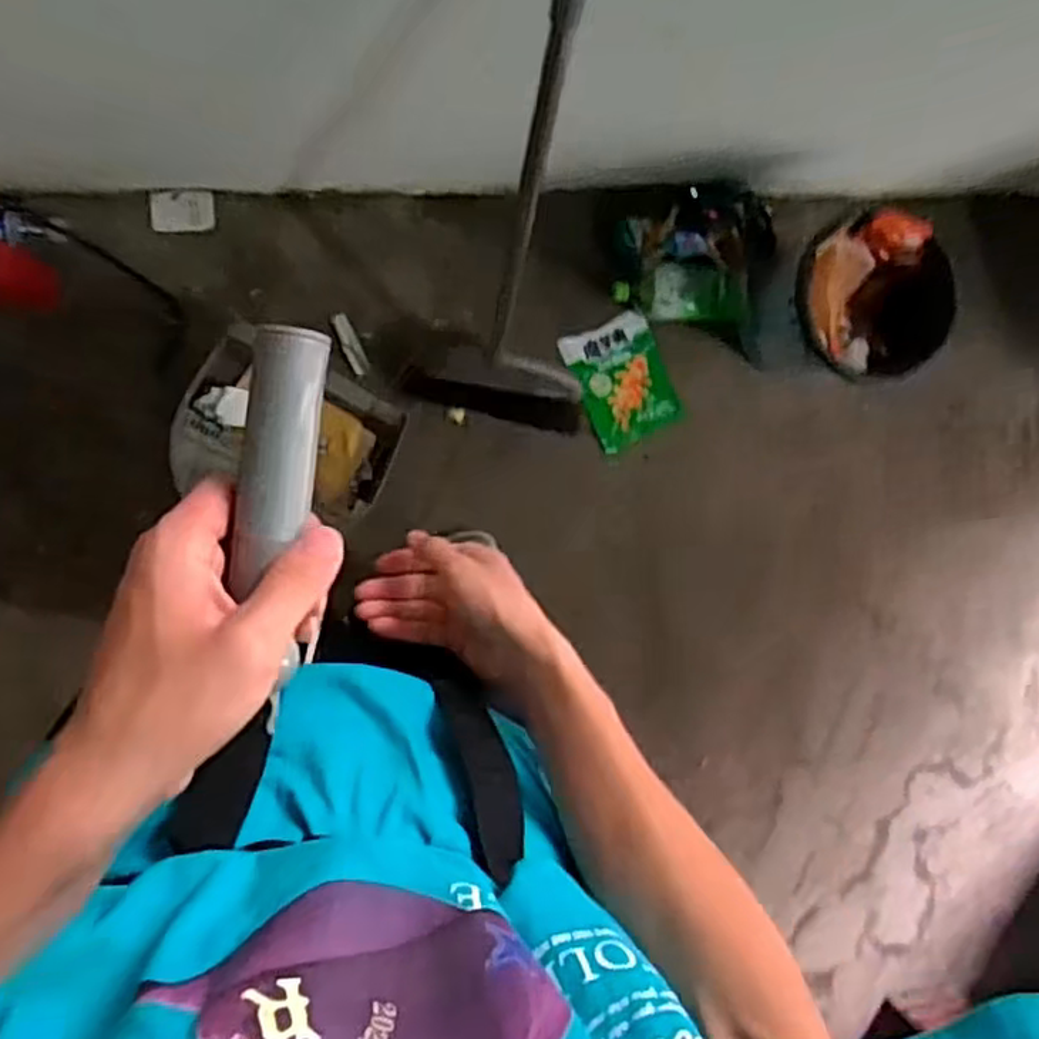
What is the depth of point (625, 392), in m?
1.395
